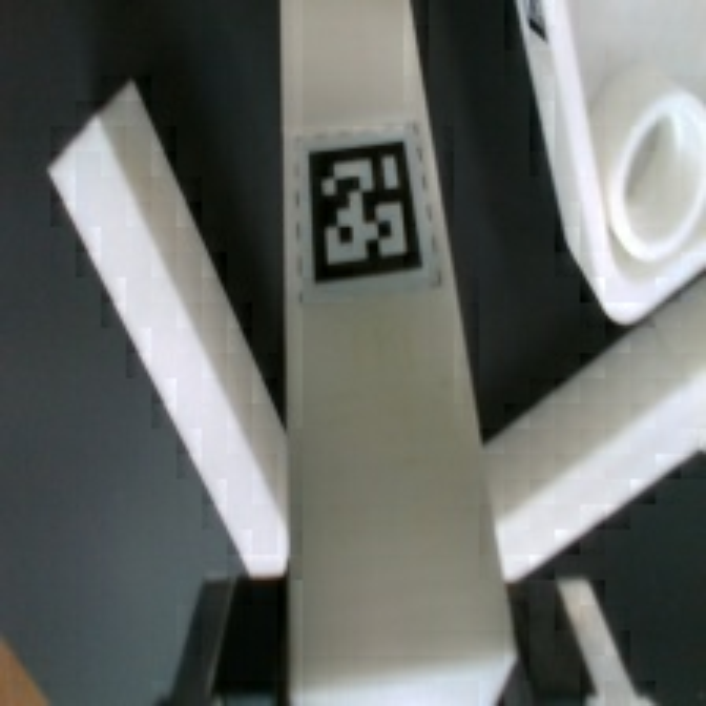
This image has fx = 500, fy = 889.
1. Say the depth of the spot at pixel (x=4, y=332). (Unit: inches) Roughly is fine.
8 inches
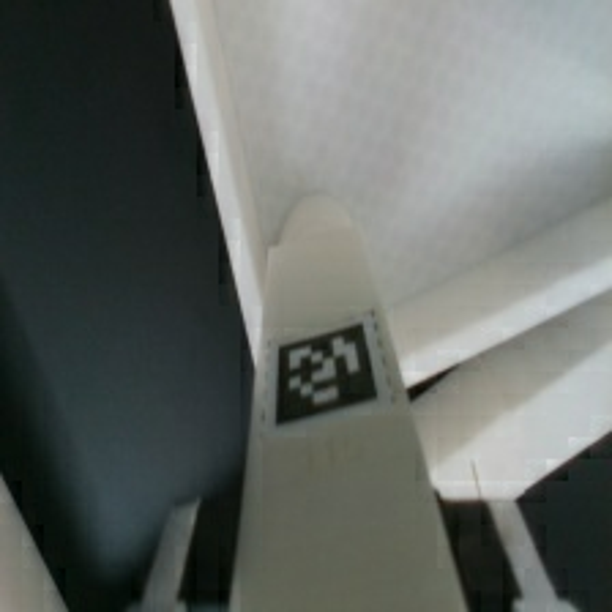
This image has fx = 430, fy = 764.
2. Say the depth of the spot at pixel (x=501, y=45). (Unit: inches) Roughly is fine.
6 inches
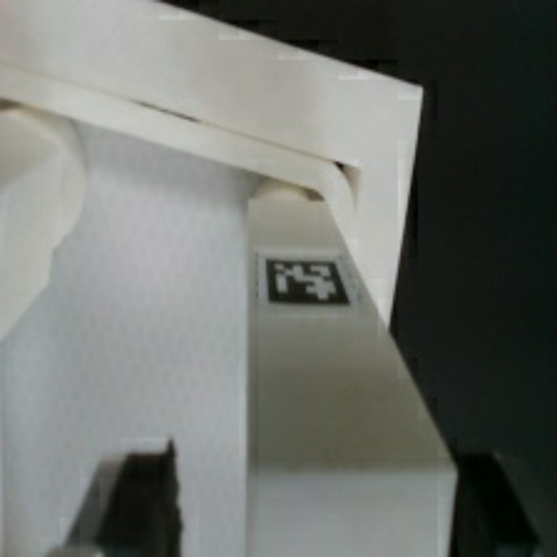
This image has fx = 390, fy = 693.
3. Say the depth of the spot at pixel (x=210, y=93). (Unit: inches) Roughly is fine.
6 inches
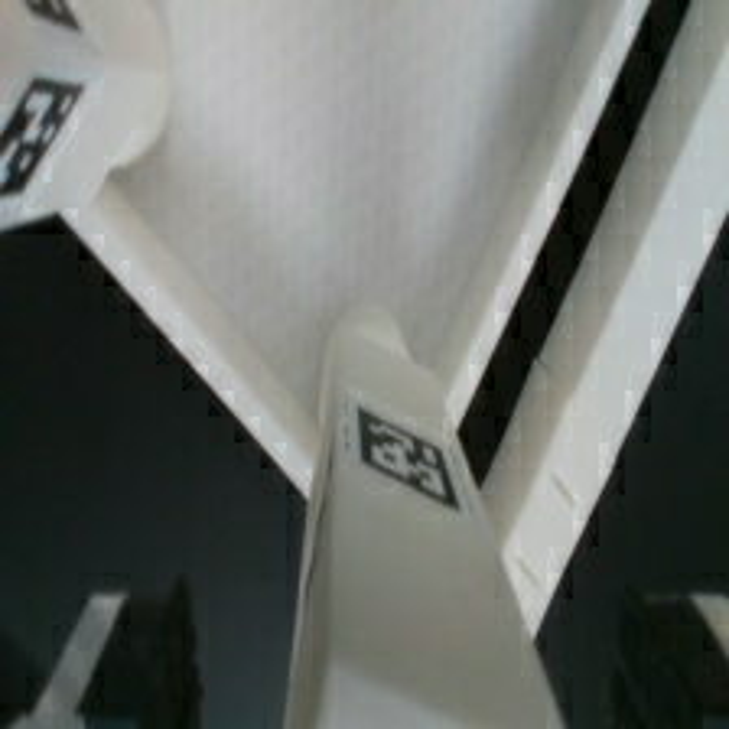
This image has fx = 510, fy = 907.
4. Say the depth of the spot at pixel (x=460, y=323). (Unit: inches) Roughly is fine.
7 inches
